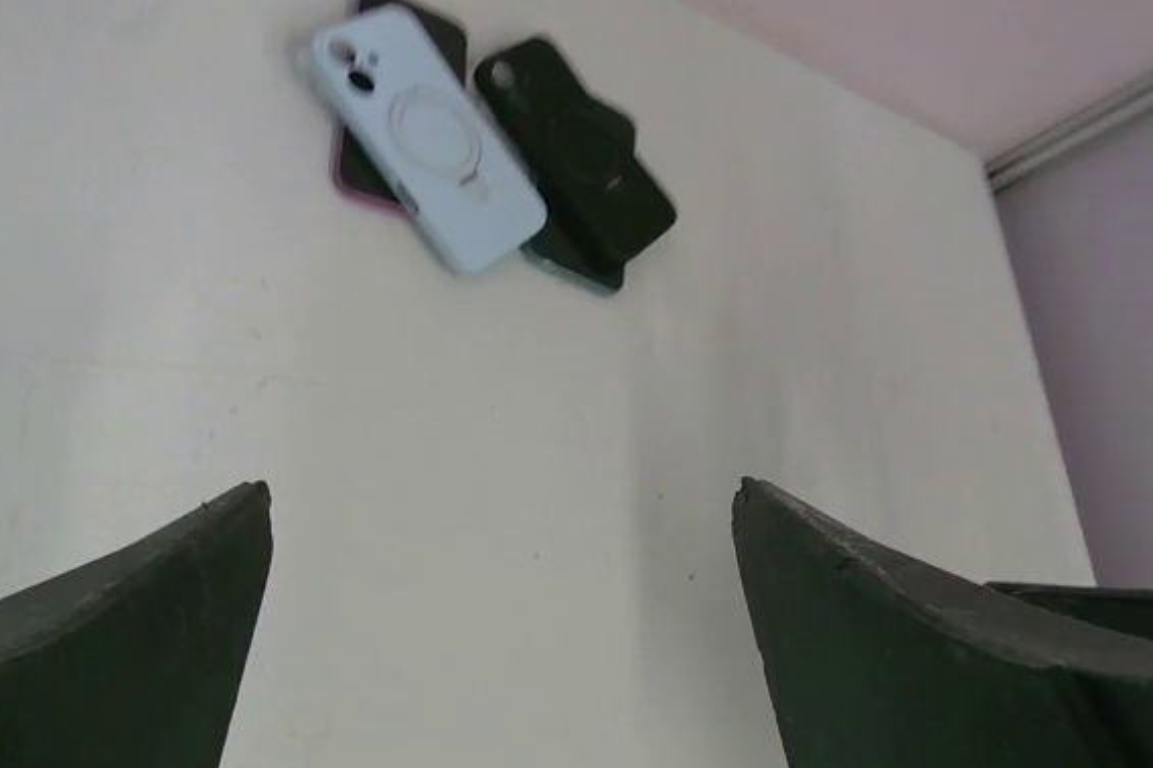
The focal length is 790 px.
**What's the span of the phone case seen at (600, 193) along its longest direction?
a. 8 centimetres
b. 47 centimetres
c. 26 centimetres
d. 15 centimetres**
d

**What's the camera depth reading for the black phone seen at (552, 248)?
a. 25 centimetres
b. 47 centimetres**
b

